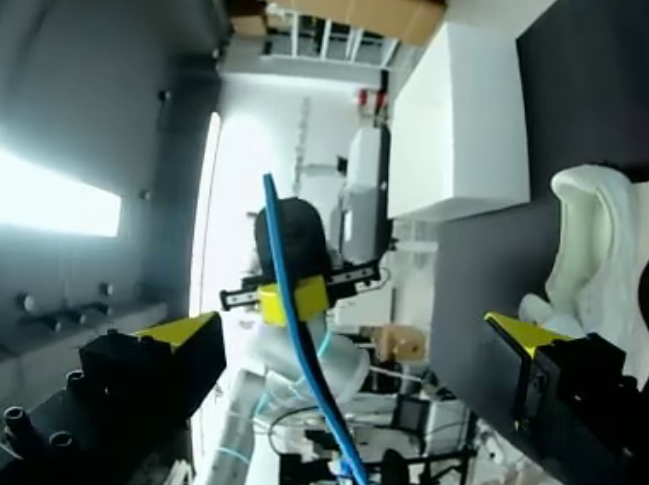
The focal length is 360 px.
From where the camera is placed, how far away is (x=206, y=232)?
495.5 centimetres

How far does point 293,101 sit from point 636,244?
16.717 ft

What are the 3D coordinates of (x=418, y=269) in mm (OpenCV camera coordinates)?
(883, 270, 3357)

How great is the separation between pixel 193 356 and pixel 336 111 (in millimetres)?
5133

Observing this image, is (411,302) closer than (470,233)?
No

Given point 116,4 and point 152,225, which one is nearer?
point 116,4

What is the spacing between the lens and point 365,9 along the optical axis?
299.5 centimetres

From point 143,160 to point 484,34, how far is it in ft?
15.986

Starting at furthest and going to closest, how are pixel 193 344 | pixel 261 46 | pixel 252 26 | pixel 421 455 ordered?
1. pixel 261 46
2. pixel 252 26
3. pixel 421 455
4. pixel 193 344

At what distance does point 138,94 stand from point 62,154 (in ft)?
5.444

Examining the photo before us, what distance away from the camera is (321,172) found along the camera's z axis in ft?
13.942

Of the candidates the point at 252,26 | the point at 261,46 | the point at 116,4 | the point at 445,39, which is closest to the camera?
the point at 445,39

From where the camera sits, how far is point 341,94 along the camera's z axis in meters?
4.864

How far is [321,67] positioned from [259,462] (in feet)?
19.355

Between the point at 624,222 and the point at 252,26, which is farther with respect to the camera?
the point at 252,26

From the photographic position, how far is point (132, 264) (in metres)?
4.435

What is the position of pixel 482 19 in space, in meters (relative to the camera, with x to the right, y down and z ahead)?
(1.110, -1.557, 2.015)

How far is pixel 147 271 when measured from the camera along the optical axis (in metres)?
4.865

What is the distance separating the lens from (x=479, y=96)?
0.492 m

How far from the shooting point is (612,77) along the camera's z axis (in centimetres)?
29.7

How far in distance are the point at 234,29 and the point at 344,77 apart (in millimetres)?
1880

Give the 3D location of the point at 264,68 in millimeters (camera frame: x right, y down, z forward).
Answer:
(-916, -2502, 4793)

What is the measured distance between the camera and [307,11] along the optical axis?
3.229 m
